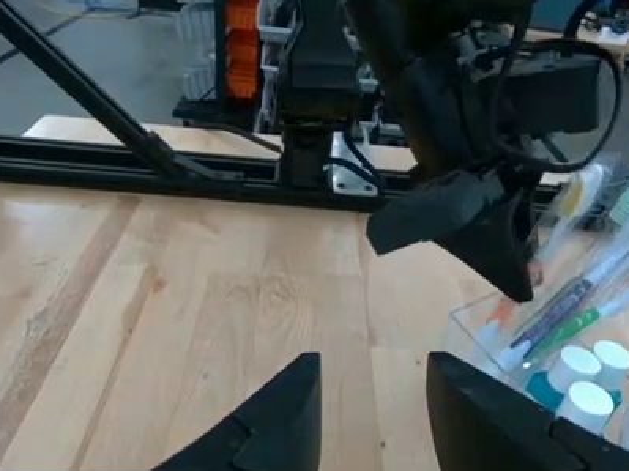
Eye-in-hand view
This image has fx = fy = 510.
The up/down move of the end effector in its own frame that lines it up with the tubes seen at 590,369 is 8.9 centimeters down.
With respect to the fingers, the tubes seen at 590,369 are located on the right.
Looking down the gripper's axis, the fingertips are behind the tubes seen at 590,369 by 15.3 centimeters.
